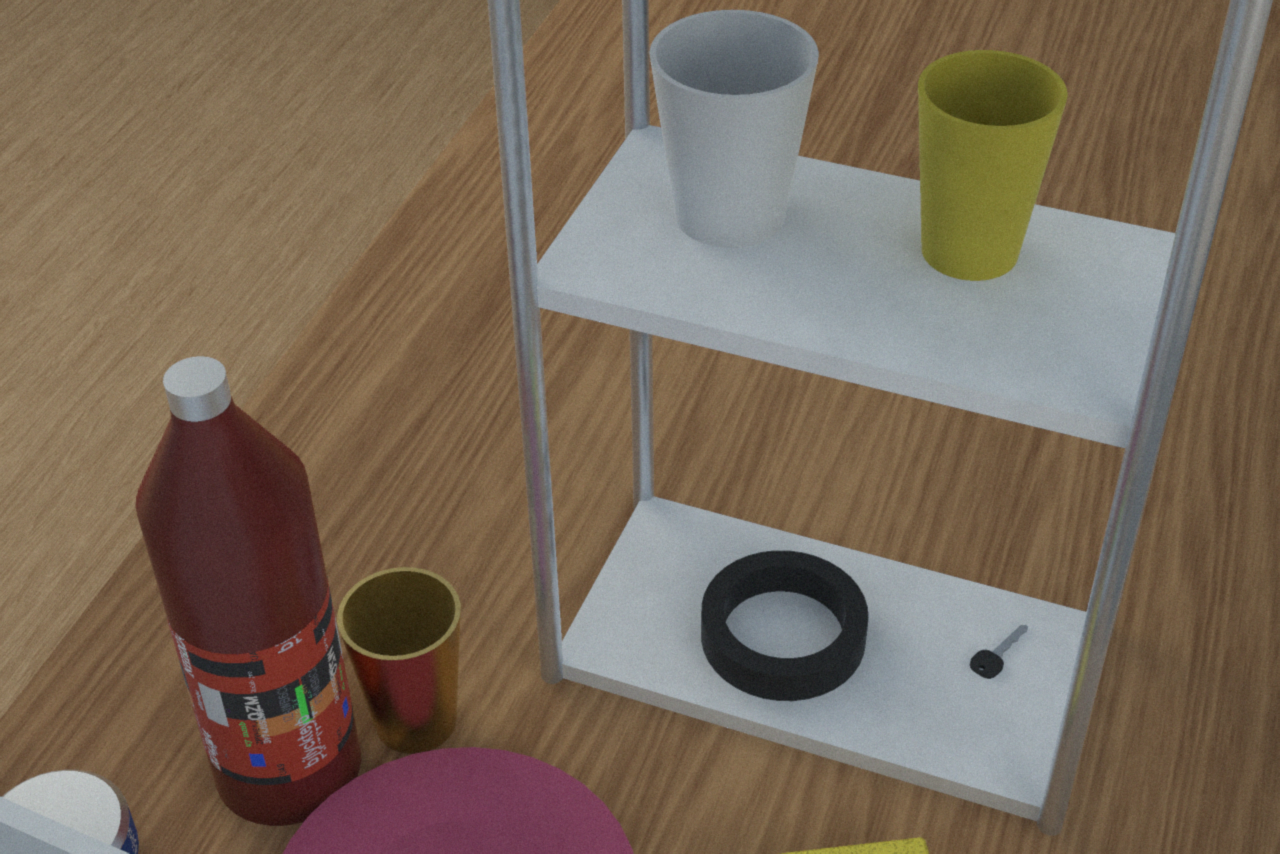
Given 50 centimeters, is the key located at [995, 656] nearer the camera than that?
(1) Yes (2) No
(2)
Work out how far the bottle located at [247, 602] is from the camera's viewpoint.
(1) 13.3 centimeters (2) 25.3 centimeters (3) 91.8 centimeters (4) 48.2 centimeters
(3)
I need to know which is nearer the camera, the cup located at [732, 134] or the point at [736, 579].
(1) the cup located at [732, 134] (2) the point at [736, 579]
(1)
